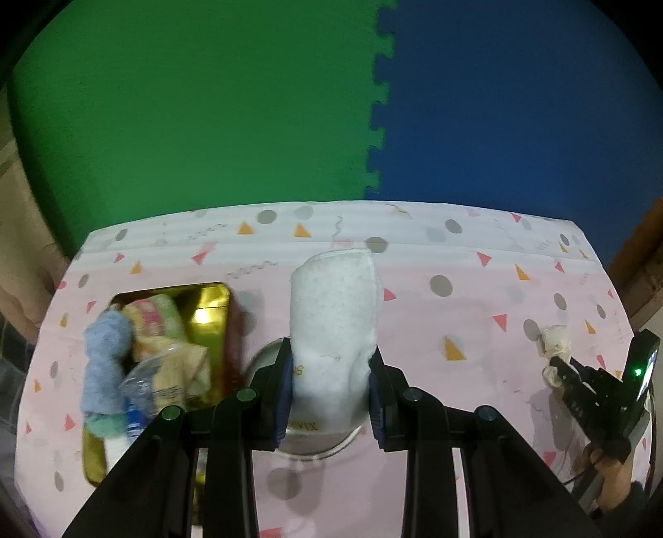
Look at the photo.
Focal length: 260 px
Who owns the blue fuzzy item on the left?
Can't tell from the photo.

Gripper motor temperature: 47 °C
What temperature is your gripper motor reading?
47 °C

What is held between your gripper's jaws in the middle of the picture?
It is a white, soft-looking piece of rolled or folded cloth.

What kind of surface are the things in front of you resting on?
A table with a patterned pale cloth.

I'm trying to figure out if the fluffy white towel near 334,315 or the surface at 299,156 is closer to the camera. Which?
The fluffy white towel near 334,315

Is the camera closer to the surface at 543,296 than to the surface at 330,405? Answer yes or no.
No

